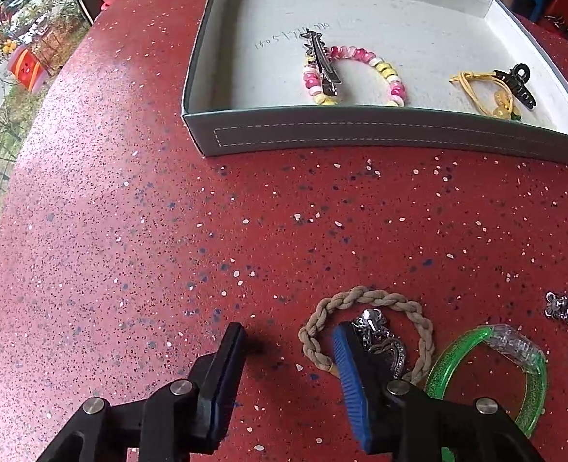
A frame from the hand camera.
**Question:** depth from camera for pixel <493, 133>
(Unit: millimeters)
**Answer:** About 133 millimeters.

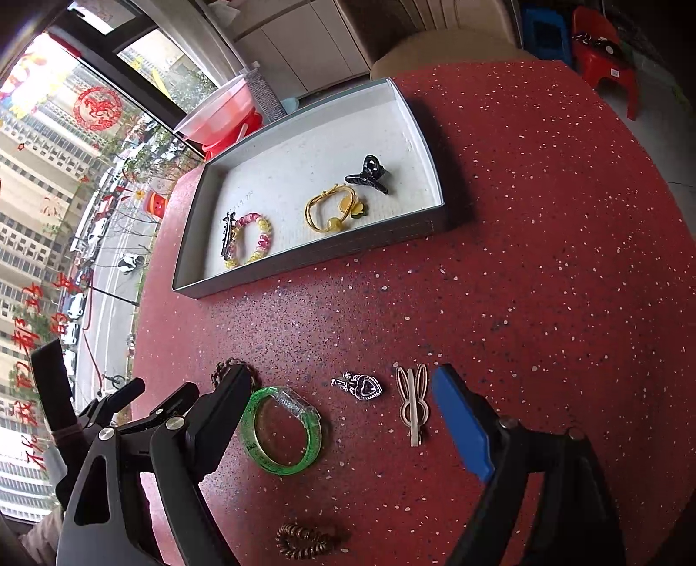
**Question:** depth from camera for pixel <170, 297>
(Unit: millimeters)
**Answer:** About 322 millimeters.

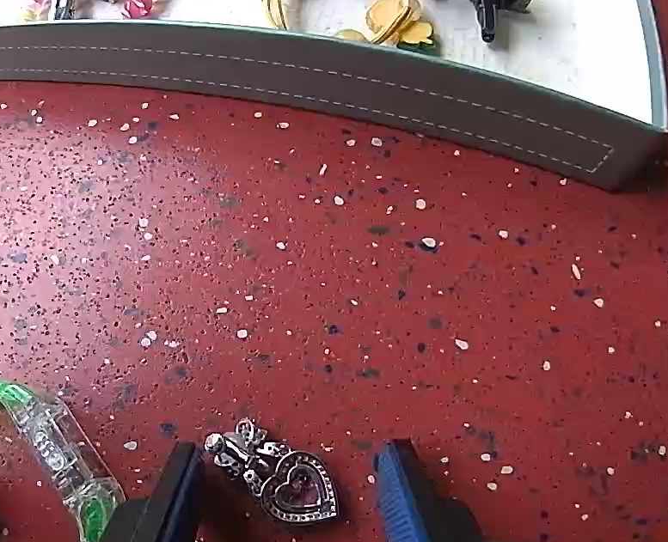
**Question:** depth from camera for pixel <562, 374>
(Unit: millimeters)
**Answer:** About 133 millimeters.

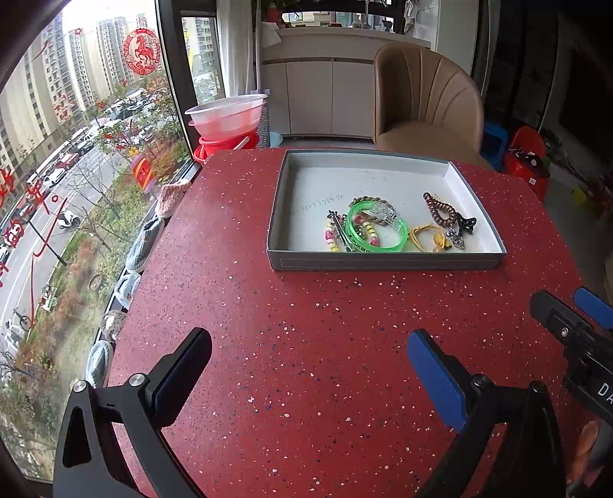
**Question:** depth from camera for pixel <107, 299>
(Unit: millimeters)
**Answer:** About 617 millimeters.

